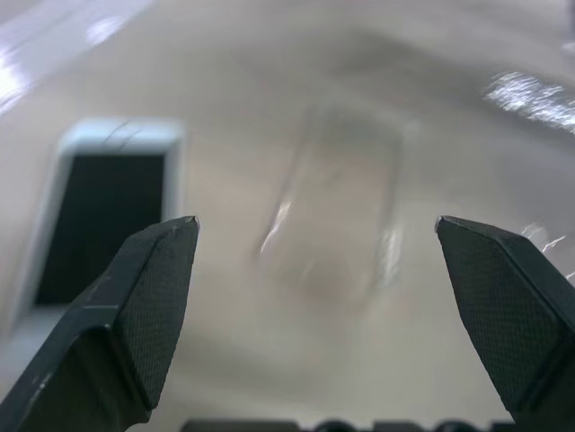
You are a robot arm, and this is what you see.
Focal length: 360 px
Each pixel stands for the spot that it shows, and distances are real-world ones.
- Distance (the spot at pixel x=297, y=131, the spot at pixel x=329, y=161): 2.6 centimetres
- closer one (the spot at pixel x=541, y=300, the spot at pixel x=377, y=302): The spot at pixel x=541, y=300
- the spot at pixel x=300, y=190 vs the spot at pixel x=151, y=378 nearer: The spot at pixel x=151, y=378
- estimated depth of the spot at pixel x=257, y=292: 14.6 centimetres
- 3D dist the spot at pixel x=541, y=300 to the spot at pixel x=300, y=190: 12.6 centimetres
- the spot at pixel x=329, y=161 depth from viewpoint: 19.1 centimetres
- distance between the spot at pixel x=377, y=302 and the spot at pixel x=257, y=292: 5.1 centimetres
- depth at the spot at pixel x=297, y=131: 19.9 centimetres
